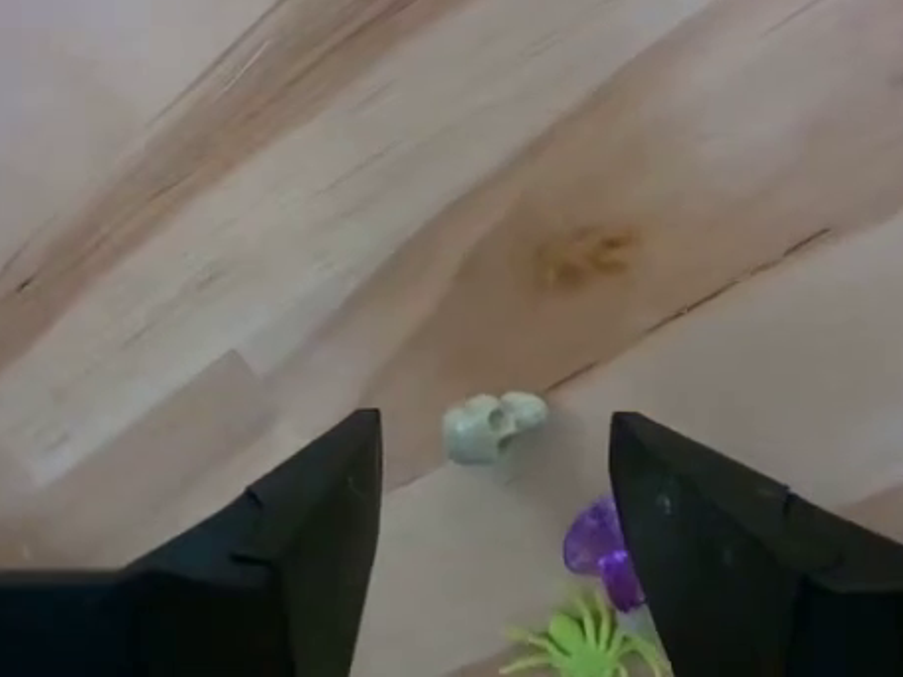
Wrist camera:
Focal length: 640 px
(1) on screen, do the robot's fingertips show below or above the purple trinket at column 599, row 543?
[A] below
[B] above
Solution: B
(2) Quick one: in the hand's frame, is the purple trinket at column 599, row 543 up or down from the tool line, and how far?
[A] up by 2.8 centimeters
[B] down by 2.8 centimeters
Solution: B
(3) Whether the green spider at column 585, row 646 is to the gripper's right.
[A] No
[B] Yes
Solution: B
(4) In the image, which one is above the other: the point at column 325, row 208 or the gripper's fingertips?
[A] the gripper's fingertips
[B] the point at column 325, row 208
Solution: B
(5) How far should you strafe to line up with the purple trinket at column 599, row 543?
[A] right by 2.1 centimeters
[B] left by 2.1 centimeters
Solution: A
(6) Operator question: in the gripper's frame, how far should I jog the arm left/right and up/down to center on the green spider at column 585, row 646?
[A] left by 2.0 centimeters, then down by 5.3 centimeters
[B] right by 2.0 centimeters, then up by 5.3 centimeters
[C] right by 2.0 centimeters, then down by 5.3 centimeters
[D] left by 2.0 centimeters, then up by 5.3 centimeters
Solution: C
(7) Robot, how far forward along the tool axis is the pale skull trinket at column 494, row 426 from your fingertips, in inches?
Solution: 0.5 inches
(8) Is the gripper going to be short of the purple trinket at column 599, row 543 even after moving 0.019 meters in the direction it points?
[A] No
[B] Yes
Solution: A
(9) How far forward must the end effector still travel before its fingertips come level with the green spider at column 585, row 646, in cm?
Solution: 0.7 centimeters
